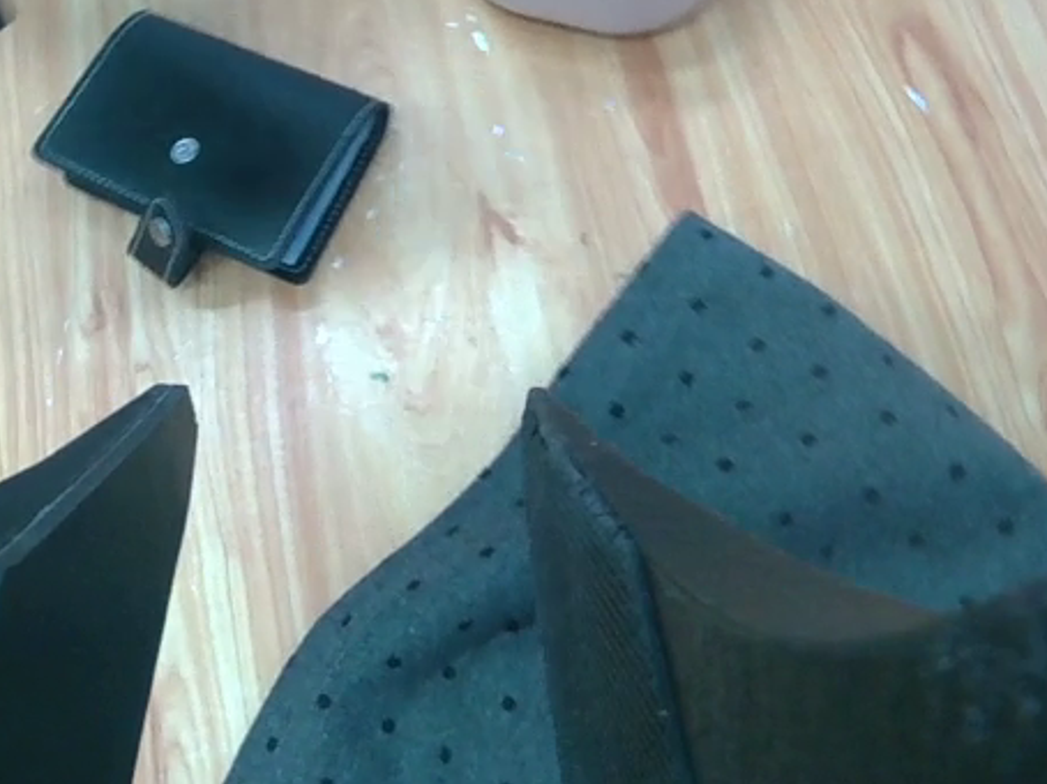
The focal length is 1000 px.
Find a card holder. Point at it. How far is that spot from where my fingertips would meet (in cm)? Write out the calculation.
Where the fingertips would meet: at (345, 415), depth: about 14.9 cm
Card holder: at (220, 141), depth: about 34.4 cm
Ahead = object depth - fingertip depth = 34.4 - 14.9 = 19.5 cm
Right of the fingertips: about -5.1 cm
Down from the fingertips: about -6.9 cm
Distance = sqrt(ahead^2 + right^2 + down^2) = sqrt(19.5^2 + (-5.1)^2 + (-6.9)^2) = 21.3 cm
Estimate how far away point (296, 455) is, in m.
0.325
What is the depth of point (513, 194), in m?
0.347
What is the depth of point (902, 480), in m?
0.262
